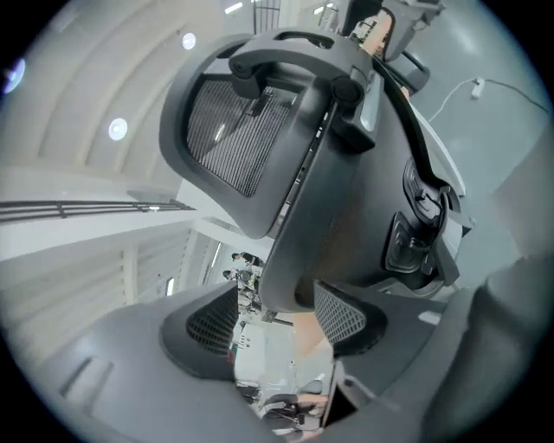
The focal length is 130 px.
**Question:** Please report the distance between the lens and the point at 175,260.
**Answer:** 2.41 m.

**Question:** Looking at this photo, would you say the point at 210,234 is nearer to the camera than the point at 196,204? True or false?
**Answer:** true

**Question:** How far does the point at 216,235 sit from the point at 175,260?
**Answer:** About 1.20 m, straight-line.

